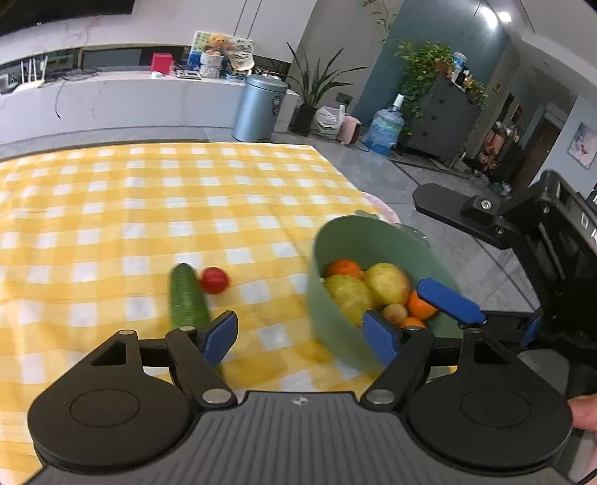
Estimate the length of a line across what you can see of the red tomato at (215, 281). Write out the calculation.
True size: about 2.7 cm
Edges: (204, 270), (223, 290)
Size in pixels = sqrt((223 - 204)^2 + (290 - 270)^2) = 28 px
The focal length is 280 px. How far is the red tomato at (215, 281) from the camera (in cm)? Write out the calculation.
Depth = focal length * true size / size in pixels = 280 * 2.7 / 28 = 27.0 cm
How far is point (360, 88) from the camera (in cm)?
208.0
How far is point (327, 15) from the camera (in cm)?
145.9
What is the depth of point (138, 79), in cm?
108.3
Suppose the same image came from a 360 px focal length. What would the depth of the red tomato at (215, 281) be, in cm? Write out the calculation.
Depth = focal length * true size / size in pixels = 360 * 2.7 / 28 = 34.7 cm
